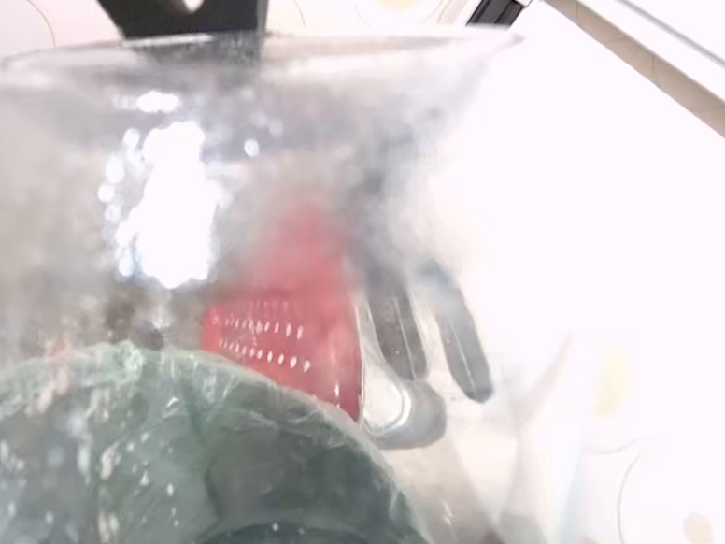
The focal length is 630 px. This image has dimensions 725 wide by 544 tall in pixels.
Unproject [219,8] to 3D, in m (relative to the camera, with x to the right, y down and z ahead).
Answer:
(-0.023, -0.040, 0.096)

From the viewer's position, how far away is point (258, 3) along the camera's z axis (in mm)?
96

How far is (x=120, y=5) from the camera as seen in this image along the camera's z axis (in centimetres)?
9.7

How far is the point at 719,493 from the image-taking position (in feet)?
1.420

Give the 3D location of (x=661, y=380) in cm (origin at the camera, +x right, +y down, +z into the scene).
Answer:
(20.1, 6.6, 47.4)

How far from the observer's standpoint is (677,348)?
1.539 ft

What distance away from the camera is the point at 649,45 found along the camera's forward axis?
489 mm

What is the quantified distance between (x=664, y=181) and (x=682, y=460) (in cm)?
18.2

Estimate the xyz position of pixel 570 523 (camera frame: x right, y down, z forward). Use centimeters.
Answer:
(14.4, 16.5, 49.6)

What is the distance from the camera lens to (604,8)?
1.754 feet

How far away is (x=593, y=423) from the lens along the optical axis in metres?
0.506

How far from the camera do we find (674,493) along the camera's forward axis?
45.3cm

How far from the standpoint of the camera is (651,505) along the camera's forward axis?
0.462 metres
